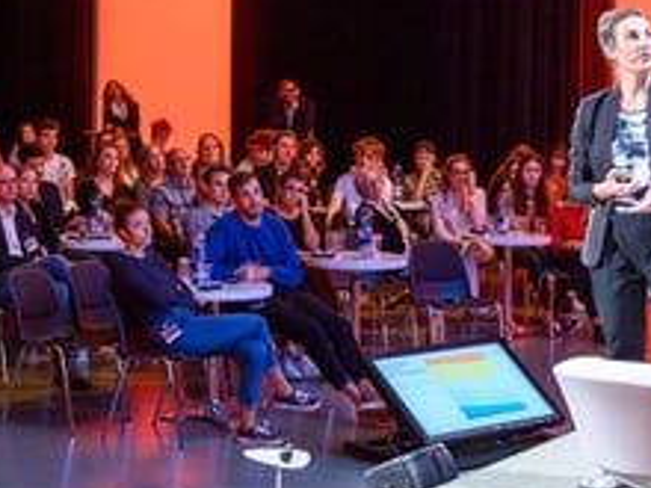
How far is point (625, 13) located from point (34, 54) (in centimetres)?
1320

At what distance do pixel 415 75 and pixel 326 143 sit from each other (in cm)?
103

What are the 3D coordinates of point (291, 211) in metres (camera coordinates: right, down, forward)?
(-0.19, -0.18, 11.13)

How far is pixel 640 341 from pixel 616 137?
705 mm

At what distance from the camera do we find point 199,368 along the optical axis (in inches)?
429

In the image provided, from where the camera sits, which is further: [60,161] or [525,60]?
[525,60]

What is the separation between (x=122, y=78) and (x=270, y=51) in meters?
1.76

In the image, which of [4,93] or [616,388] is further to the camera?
[4,93]

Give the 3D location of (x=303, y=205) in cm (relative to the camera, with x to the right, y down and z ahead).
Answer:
(-13, -21, 1110)

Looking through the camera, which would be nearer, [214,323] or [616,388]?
[616,388]

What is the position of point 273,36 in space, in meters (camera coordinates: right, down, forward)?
(-0.46, -1.86, 17.80)

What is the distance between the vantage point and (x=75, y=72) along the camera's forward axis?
18.8m

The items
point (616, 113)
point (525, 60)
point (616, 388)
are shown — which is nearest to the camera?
point (616, 388)

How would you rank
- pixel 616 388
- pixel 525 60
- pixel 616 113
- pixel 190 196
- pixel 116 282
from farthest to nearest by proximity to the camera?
1. pixel 525 60
2. pixel 190 196
3. pixel 116 282
4. pixel 616 113
5. pixel 616 388

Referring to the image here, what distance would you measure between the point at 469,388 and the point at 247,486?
39.5 inches

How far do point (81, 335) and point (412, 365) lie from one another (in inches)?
87.3

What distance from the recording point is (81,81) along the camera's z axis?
740 inches

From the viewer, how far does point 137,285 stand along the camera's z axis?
8611mm

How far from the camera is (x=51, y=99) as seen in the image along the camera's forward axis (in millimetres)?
18968

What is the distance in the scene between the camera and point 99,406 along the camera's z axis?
9442mm

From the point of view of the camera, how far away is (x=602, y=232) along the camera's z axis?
6.71 metres

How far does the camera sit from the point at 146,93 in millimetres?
18751

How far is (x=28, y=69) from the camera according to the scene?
19121 millimetres
